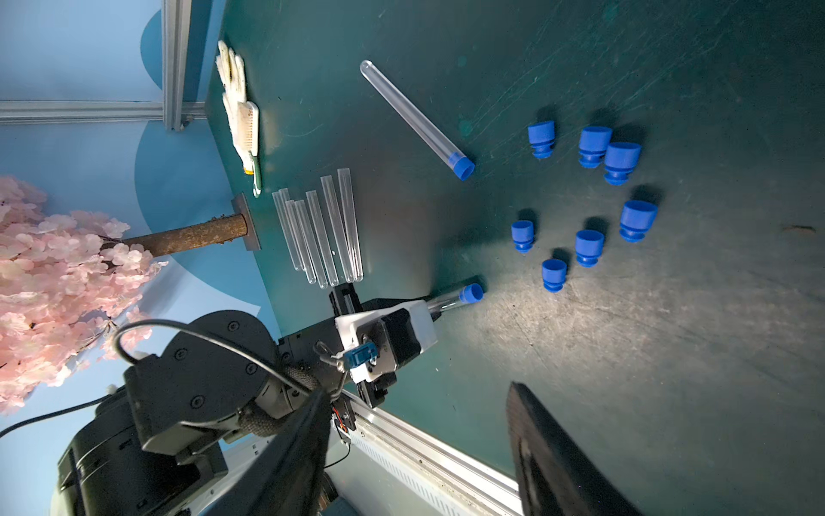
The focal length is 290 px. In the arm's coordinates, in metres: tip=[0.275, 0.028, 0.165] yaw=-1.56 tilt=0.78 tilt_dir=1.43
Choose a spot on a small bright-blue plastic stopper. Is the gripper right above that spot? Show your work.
Small bright-blue plastic stopper: pixel (554, 267)
Where the gripper would land: (575, 258)
Offset right in the image ~ -0.009 m
Offset up in the image ~ -0.006 m
Image right, in the arm's axes = (cos(yaw), sin(yaw)) = (cos(-1.56), sin(-1.56)) = (0.011, -1.000)
Image up, in the arm's axes = (-sin(yaw), cos(yaw)) = (1.000, 0.011)
Move = offset right * image right + offset up * image up = -0.009 * (0.011, -1.000) + (-0.006) * (1.000, 0.011) = (-0.006, 0.009) m
Target = tip + move = (0.275, 0.028) + (-0.006, 0.009) = (0.269, 0.037) m
Length of the move = sqrt((-0.006)**2 + 0.009**2) = 0.011 m
Lined up (within 0.02 m)? 0.011 < 0.02, so yes
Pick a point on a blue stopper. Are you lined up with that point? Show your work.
Blue stopper: pixel (640, 212)
Where the gripper would land: (575, 258)
Offset right in the image ~ 0.030 m
Offset up in the image ~ 0.041 m
Image right, in the arm's axes = (cos(yaw), sin(yaw)) = (cos(-1.56), sin(-1.56)) = (0.011, -1.000)
Image up, in the arm's axes = (-sin(yaw), cos(yaw)) = (1.000, 0.011)
Move = offset right * image right + offset up * image up = 0.030 * (0.011, -1.000) + 0.041 * (1.000, 0.011) = (0.041, -0.030) m
Target = tip + move = (0.275, 0.028) + (0.041, -0.030) = (0.316, -0.002) m
Length of the move = sqrt(0.041**2 + (-0.030)**2) = 0.051 m
Lined up (within 0.02 m)? 0.051 >= 0.02, so no
